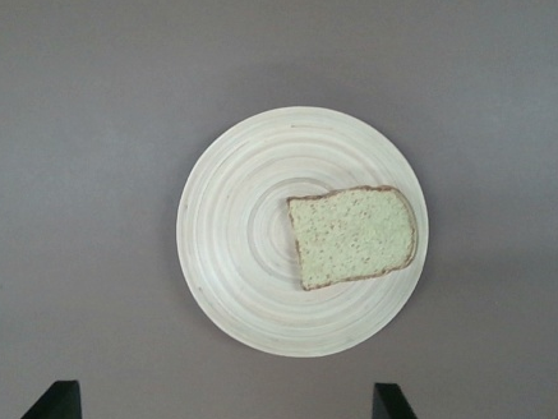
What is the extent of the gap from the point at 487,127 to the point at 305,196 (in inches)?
9.49

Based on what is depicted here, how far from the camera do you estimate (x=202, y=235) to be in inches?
24.09

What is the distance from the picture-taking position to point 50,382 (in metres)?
0.650

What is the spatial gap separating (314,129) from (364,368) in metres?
0.317

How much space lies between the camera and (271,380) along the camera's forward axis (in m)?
0.651

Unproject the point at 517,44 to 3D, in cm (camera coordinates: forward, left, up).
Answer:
(61.9, -29.1, 20.1)

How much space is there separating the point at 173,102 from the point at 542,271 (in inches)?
20.29

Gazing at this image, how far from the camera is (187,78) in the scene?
2.057 ft

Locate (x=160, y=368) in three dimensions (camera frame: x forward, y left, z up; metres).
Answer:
(0.649, 0.159, -0.213)

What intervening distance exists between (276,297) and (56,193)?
1.037ft

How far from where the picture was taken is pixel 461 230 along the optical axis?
637mm

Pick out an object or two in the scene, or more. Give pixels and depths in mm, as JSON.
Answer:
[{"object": "plate", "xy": [235, 245], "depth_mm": 619}, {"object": "toast", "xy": [353, 238], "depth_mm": 596}]

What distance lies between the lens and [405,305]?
2.113ft

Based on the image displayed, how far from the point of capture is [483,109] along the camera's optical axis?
2.053 feet

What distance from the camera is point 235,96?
0.630 meters
